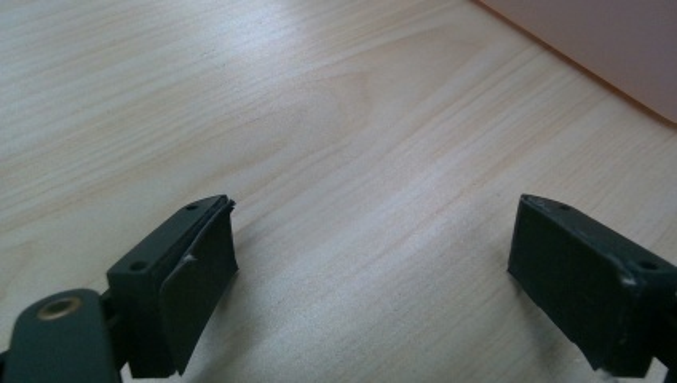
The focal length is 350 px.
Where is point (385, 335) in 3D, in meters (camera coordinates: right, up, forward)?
(0.013, -0.039, 0.093)

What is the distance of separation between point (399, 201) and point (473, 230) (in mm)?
24

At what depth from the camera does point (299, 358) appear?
91 millimetres

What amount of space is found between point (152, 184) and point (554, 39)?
16.6cm

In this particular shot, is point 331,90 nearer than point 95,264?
No

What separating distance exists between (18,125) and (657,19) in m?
0.225

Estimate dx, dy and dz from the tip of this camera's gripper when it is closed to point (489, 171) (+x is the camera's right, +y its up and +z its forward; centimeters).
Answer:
(4.2, 1.4, 0.5)

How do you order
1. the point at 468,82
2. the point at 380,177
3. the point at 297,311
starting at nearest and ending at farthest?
1. the point at 297,311
2. the point at 380,177
3. the point at 468,82

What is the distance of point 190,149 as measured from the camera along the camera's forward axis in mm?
122

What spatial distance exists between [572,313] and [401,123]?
0.081 meters

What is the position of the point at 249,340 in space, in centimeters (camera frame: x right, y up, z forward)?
(-2.4, -4.0, 9.2)

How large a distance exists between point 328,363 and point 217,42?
0.133 meters

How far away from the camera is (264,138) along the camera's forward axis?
4.90 inches

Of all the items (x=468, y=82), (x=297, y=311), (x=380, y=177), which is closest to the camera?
(x=297, y=311)

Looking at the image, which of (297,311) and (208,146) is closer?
(297,311)

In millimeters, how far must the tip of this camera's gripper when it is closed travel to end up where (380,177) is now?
13

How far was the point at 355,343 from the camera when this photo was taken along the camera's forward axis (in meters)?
0.092

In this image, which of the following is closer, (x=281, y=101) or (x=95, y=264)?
(x=95, y=264)

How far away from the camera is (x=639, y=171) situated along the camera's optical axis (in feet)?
0.389

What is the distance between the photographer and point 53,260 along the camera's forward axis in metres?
0.102

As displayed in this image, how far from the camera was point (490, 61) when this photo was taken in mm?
144

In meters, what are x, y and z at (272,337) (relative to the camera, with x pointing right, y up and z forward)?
(-0.018, -0.039, 0.093)

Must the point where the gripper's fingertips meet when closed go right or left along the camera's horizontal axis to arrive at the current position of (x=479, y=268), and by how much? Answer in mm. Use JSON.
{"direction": "right", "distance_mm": 32}

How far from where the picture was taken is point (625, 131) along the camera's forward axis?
127mm

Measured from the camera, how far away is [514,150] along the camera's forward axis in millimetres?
122

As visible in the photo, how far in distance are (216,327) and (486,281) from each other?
3.04 inches

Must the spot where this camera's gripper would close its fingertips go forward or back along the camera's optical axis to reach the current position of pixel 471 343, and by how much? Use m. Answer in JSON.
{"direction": "back", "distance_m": 0.021}
